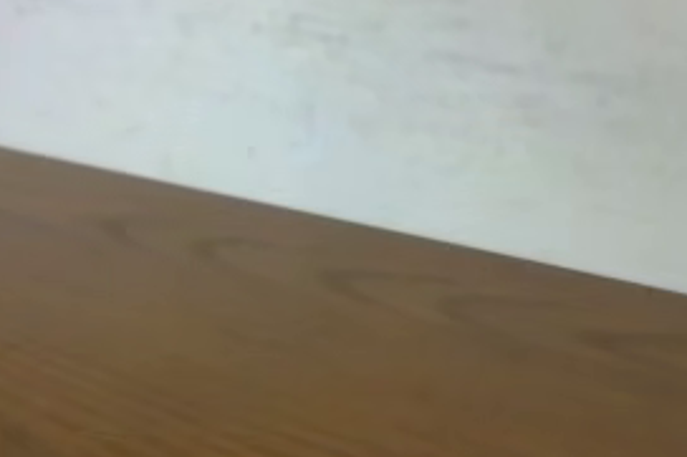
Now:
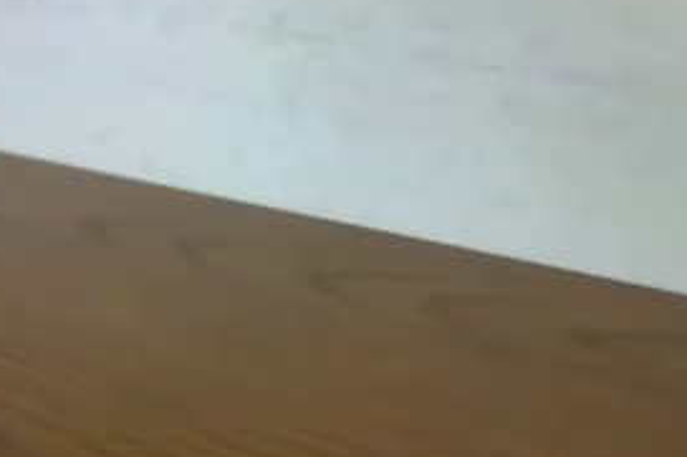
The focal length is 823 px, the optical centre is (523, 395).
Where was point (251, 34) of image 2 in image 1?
[269, 34]
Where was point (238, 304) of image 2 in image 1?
[255, 303]
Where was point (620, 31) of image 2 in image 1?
[637, 33]
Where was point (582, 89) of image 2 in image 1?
[598, 91]
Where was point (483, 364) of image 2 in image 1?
[498, 366]
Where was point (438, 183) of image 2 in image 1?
[453, 184]
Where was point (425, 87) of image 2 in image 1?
[442, 88]
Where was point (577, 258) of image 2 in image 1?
[592, 260]
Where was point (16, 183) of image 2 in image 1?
[35, 182]
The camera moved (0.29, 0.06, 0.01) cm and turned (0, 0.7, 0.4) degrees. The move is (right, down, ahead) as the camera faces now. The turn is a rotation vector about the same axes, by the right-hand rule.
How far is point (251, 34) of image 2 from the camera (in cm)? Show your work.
Same point in image 1: (269, 34)
Lens distortion: small
Corrected for the turn = (269, 34) rotated by (0, -0.7, -0.4) degrees = (255, 34)
Parallax in x = 255 - 251 = 4 px, too small to triangulate
Depth by eye ~ 62.8 cm
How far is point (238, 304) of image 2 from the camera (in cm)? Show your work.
Same point in image 1: (255, 303)
Lens distortion: small
Corrected for the turn = (255, 303) rotated by (0, -0.7, -0.4) degrees = (243, 305)
Parallax in x = 243 - 238 = 5 px, too small to triangulate
Depth by eye ~ 53.9 cm
